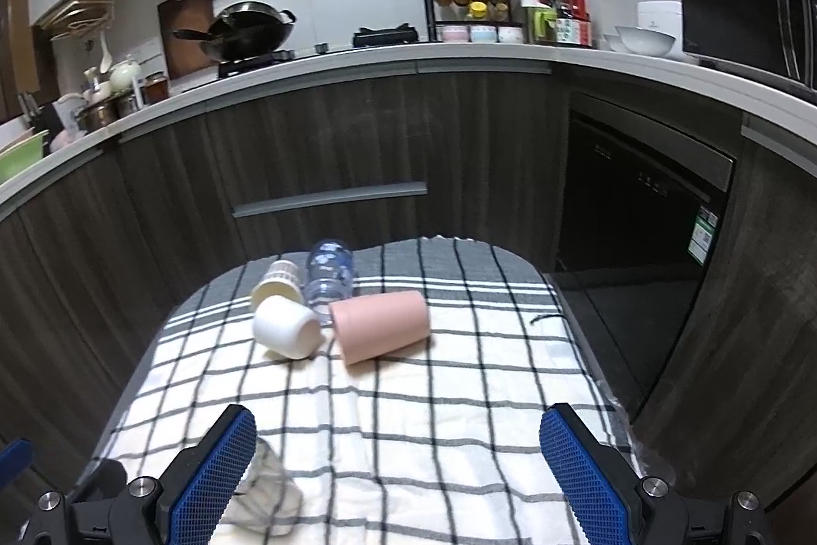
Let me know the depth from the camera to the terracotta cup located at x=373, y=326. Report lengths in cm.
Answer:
40.8 cm
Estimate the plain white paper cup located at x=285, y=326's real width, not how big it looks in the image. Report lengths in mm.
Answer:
87 mm
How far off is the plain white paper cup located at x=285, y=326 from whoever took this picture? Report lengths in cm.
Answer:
42.0 cm
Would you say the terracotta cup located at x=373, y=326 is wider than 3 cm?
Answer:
Yes
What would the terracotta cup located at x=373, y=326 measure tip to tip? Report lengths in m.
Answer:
0.108 m
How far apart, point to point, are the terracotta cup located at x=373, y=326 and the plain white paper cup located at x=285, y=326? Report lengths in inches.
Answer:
4.1 in
